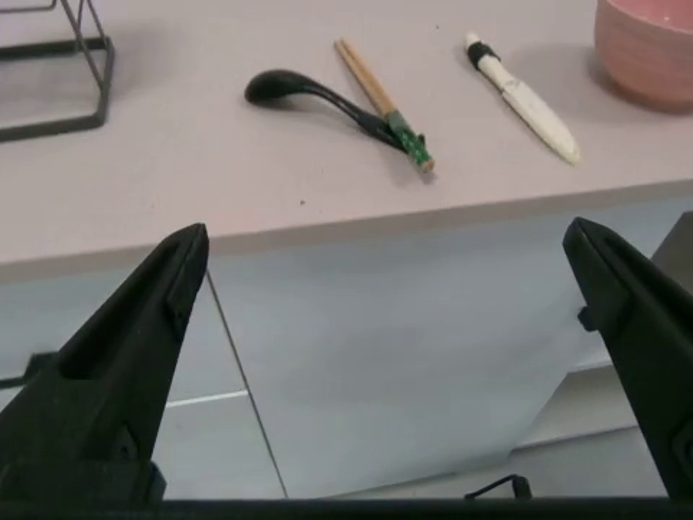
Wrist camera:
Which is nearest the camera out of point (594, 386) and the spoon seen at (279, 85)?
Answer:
spoon seen at (279, 85)
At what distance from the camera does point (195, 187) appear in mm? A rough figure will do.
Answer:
323
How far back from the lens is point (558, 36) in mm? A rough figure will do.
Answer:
498
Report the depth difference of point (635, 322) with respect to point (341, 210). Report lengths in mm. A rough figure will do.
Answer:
-211
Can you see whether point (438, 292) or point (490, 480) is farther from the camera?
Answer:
point (490, 480)
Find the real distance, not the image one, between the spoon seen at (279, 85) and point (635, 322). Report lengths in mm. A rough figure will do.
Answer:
344
